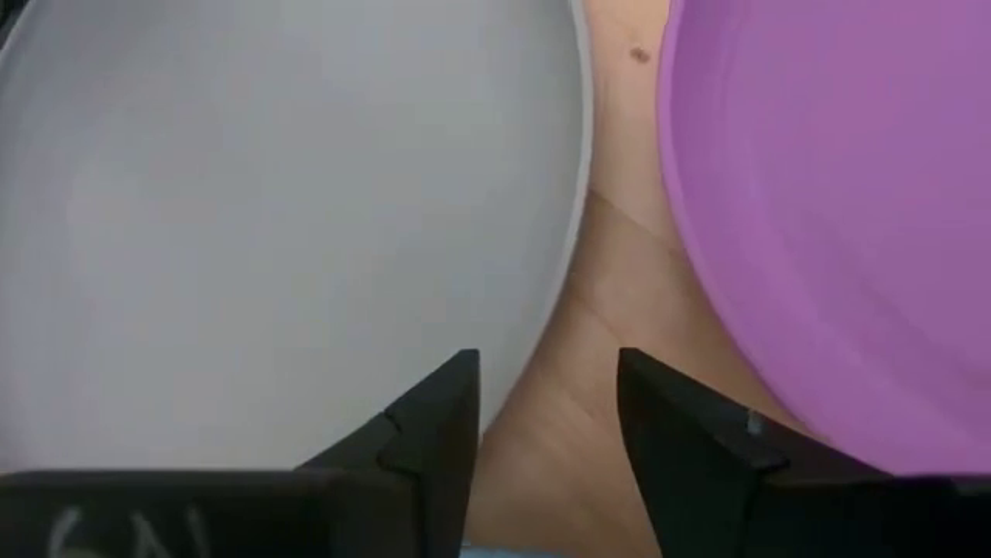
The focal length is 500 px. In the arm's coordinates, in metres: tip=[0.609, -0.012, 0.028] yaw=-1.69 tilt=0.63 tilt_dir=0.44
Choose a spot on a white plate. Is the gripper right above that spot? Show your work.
White plate: at (294, 168)
Going straight down, the gripper lands at: (565, 368)
Error right in the image ≈ -0.086 m
Error up in the image ≈ 0.064 m
Image right, in the arm's axes = (cos(yaw), sin(yaw)) = (cos(-1.69), sin(-1.69)) = (-0.119, -0.993)
Image up, in the arm's axes = (-sin(yaw), cos(yaw)) = (0.993, -0.119)
Move = error right × image right + error up × image up = -0.086 × (-0.119, -0.993) + 0.064 × (0.993, -0.119) = (0.074, 0.078) m
New position = tip + move = (0.609, -0.012) + (0.074, 0.078) = (0.683, 0.066) m
Distance to move = √(0.074² + 0.078²) = 0.108 m
Lined up (within 0.02 m)? 0.108 ≥ 0.02, so no
